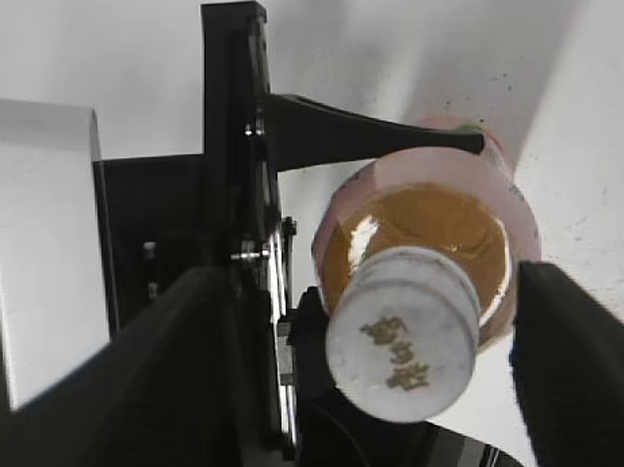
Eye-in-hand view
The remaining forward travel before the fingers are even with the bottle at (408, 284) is 0.010m.
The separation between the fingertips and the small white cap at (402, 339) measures 0.014m.
